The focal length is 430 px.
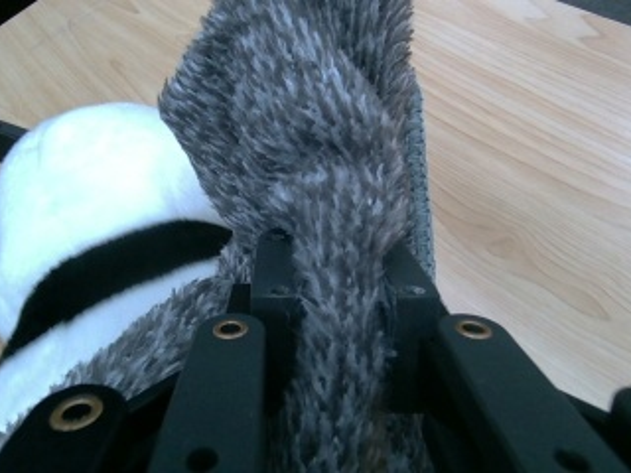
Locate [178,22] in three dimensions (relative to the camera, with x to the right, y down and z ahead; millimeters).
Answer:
(-124, -194, 379)

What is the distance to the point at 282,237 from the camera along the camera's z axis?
0.091 metres

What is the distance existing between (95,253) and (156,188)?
1.35 inches

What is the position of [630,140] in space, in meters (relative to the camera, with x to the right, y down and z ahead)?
(0.183, -0.056, 0.260)

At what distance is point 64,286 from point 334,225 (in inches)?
4.52

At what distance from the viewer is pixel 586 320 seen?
0.218 meters

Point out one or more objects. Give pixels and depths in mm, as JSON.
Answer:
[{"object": "grey fuzzy cloth", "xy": [318, 148], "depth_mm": 86}]

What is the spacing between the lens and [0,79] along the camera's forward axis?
382 millimetres

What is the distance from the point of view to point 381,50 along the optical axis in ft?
0.292

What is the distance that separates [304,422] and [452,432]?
0.025m

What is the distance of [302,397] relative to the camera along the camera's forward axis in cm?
7.6

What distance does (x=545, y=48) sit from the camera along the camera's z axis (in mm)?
302

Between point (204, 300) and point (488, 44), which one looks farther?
point (488, 44)

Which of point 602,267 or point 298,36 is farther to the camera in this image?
point 602,267

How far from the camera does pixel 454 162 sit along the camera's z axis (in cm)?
27.0

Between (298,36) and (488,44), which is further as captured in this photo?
(488,44)

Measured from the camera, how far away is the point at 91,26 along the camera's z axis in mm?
397

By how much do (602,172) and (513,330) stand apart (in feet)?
0.363
